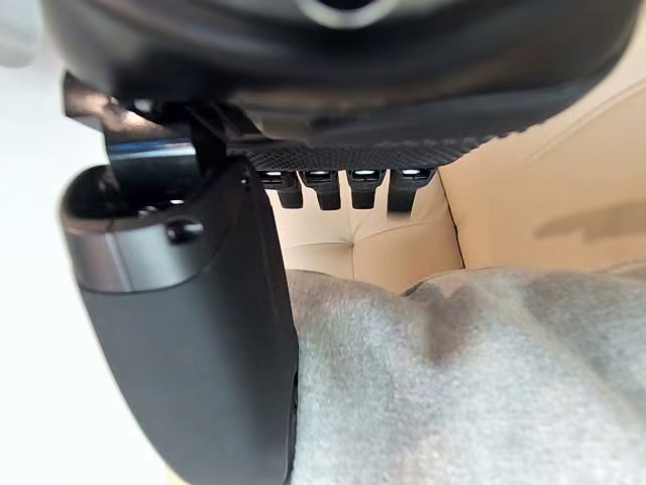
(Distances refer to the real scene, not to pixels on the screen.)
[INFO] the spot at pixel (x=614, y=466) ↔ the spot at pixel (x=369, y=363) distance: 61 mm
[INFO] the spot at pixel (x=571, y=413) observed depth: 80 mm
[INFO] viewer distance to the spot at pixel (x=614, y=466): 69 mm
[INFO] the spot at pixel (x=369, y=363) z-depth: 87 mm
